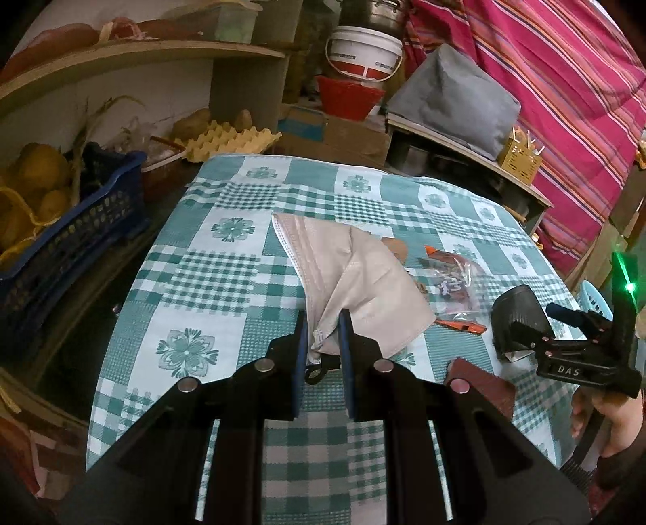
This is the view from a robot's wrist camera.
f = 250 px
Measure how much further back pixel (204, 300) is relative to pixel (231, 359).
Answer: 31 millimeters.
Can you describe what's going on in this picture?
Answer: A black two-fingered gripper reaches over a table covered with a patterned cloth, where a beige cloth, a clear plastic packet and a few dark items lie. On the right, a hand holds another black device with a glowing green light. Cluttered shelves, stacked containers and a bright pink striped fabric surround the table.
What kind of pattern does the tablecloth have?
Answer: Checked patchwork with flower motifs
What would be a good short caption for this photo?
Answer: Robot gripper over a cluttered table
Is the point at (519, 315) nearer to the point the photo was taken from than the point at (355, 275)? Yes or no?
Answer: No.
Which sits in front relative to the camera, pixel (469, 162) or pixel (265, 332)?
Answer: Pixel (265, 332).
